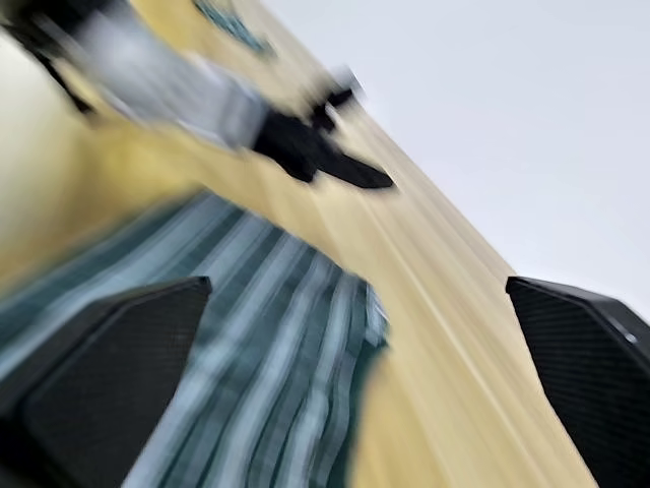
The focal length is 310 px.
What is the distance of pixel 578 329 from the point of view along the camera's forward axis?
0.07 metres

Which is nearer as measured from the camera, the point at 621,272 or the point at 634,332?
the point at 634,332

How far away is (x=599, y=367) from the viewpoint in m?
0.06

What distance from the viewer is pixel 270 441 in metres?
0.19

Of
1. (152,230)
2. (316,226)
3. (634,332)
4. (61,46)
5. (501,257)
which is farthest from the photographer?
(501,257)

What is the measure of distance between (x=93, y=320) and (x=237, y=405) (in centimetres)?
15.8

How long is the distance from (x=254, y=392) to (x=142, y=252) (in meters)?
0.13

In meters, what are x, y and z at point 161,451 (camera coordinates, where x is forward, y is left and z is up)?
(0.156, 0.086, -0.097)

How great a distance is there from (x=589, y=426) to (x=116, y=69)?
272 millimetres

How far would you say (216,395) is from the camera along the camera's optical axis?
18.9 cm

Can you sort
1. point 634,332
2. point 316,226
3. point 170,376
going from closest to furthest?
point 634,332
point 170,376
point 316,226

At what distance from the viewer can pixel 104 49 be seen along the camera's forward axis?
18.1cm

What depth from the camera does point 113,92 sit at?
197 mm

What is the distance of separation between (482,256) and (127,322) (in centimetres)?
77.0

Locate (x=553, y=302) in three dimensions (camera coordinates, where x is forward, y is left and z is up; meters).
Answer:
(0.075, -0.054, -0.010)

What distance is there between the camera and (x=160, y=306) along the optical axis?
7.3 centimetres

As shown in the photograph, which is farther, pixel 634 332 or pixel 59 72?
pixel 59 72

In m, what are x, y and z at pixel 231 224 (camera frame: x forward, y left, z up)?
(0.310, 0.102, 0.036)

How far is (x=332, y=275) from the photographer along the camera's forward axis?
13.96 inches

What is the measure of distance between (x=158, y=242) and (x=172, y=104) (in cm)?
10.2

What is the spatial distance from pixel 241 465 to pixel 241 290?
0.13 meters

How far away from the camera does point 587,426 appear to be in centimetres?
6.4
